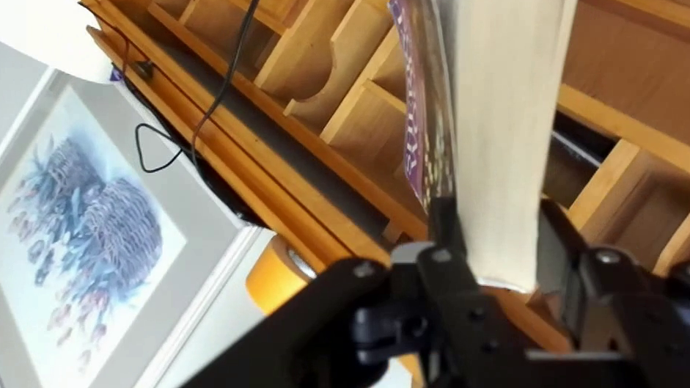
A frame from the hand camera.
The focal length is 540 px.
Depth check: which is nearer the camera, the point at (x=40, y=188) or the book located at (x=511, y=91)?
A: the point at (x=40, y=188) B: the book located at (x=511, y=91)
Answer:
B: the book located at (x=511, y=91)
Please determine whether the point at (x=365, y=191) is closer to the camera than the point at (x=649, y=227).
A: Yes B: No
Answer:
B: No
what is distance of the point at (x=0, y=113) to the camera
A: 0.521 m B: 1.630 m C: 0.295 m D: 0.922 m
Answer:
B: 1.630 m
